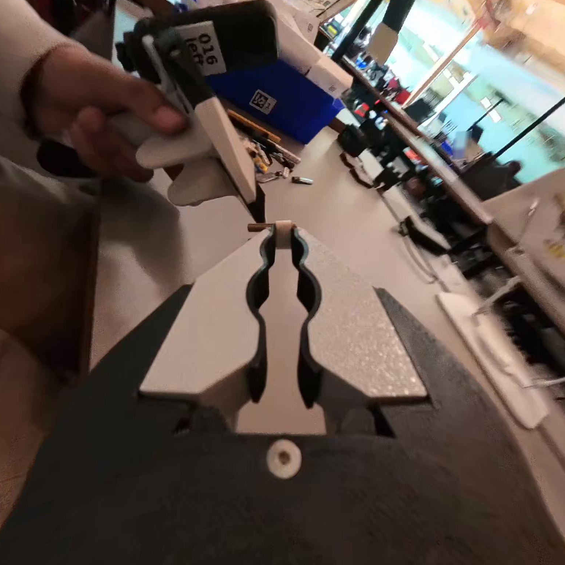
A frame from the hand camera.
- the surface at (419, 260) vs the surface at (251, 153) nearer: The surface at (251, 153).
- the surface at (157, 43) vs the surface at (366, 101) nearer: The surface at (157, 43).
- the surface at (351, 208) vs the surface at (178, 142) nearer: The surface at (178, 142).
